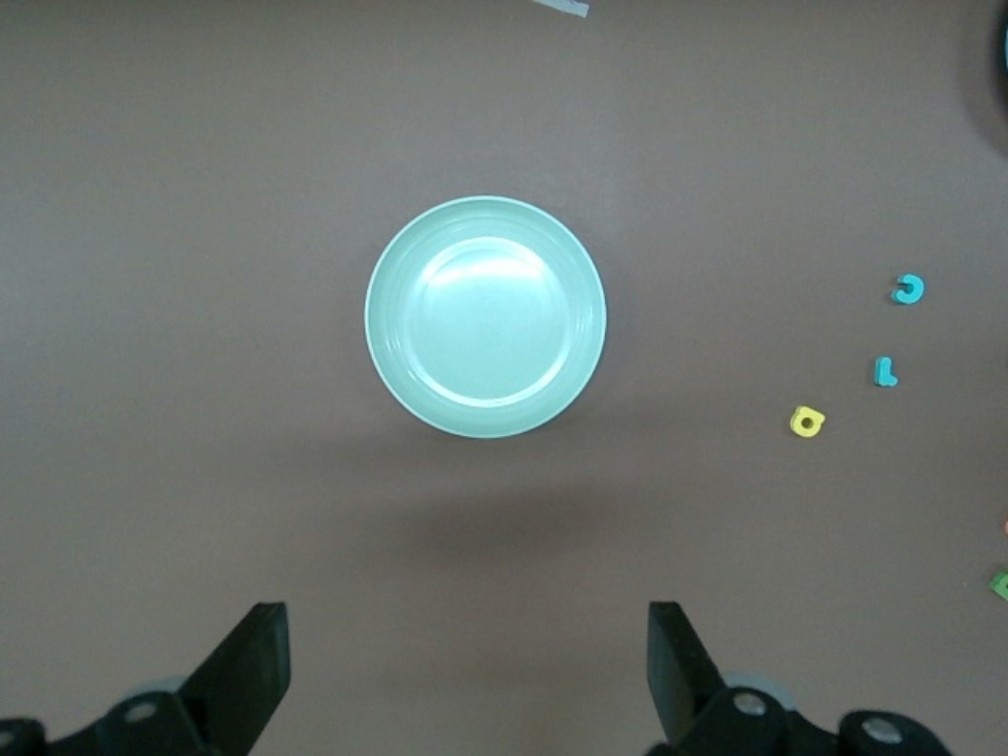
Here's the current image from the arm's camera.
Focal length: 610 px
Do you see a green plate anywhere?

Yes.

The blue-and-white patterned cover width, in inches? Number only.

Not in frame.

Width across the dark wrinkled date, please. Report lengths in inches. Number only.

Not in this picture.

